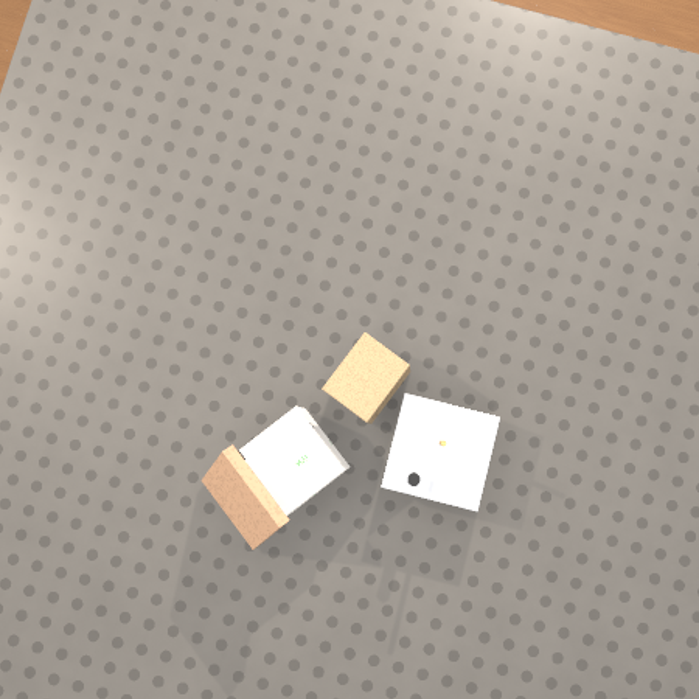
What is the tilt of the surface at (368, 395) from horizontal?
About 0 degrees.

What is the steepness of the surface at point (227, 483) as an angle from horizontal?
About 53 degrees.

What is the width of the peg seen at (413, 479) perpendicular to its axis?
About 1.3 cm.

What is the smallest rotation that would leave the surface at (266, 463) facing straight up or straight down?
About 0 degrees.

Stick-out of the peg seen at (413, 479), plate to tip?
About 1.9 cm.

